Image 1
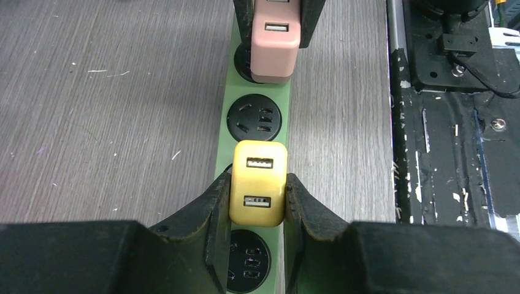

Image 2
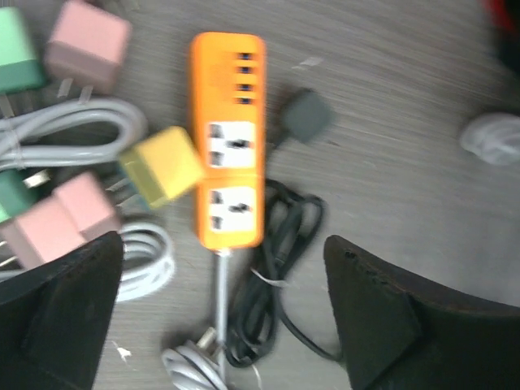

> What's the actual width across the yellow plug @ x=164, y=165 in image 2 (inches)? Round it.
About 2 inches
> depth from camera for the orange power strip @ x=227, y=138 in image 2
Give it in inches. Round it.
About 10 inches
